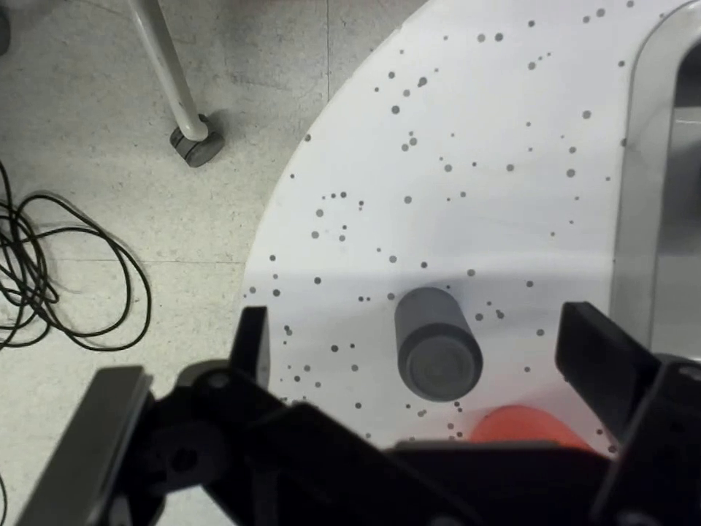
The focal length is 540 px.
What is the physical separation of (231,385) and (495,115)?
0.156 meters

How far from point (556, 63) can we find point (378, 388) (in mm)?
150

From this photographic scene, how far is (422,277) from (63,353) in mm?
866

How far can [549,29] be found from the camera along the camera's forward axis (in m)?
0.203

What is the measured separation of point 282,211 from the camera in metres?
0.227

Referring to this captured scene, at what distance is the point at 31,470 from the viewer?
0.956m

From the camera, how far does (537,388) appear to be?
0.768 ft

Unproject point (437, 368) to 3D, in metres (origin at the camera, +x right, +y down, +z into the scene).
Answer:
(0.028, 0.035, 0.178)

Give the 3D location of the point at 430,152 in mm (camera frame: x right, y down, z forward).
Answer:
(32, -44, 217)

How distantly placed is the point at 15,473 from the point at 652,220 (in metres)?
1.123

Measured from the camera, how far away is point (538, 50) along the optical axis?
0.674ft

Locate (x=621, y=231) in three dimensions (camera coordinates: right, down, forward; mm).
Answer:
(104, -12, 212)

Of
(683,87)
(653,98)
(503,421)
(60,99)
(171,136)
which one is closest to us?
(653,98)

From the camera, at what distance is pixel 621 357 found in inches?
4.99

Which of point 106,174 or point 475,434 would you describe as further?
point 106,174

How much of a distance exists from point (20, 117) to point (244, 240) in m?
0.407

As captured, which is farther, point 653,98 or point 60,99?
point 60,99

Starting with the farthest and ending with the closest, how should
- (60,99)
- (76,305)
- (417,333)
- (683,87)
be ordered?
(76,305) → (60,99) → (683,87) → (417,333)

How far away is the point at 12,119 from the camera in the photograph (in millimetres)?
823

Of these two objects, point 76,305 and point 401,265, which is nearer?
point 401,265

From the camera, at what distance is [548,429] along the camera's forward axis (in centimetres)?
21.5

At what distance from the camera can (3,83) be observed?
81.3cm

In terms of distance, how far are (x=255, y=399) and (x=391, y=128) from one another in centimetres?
14.3
